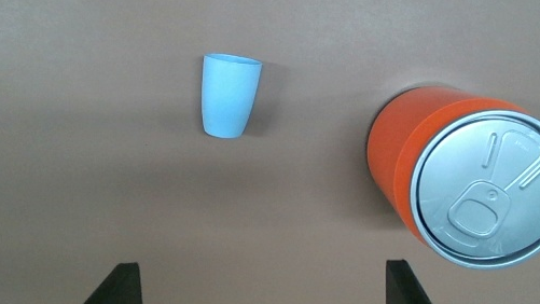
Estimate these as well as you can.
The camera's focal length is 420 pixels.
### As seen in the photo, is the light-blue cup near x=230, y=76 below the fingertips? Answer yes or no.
no

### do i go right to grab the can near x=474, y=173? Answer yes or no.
yes

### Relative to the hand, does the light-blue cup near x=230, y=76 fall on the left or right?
left

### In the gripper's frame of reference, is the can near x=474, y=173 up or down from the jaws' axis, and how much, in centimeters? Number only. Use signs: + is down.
2.6

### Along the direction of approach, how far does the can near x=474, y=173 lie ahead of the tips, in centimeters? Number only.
24.6

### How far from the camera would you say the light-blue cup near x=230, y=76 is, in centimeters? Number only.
54.6

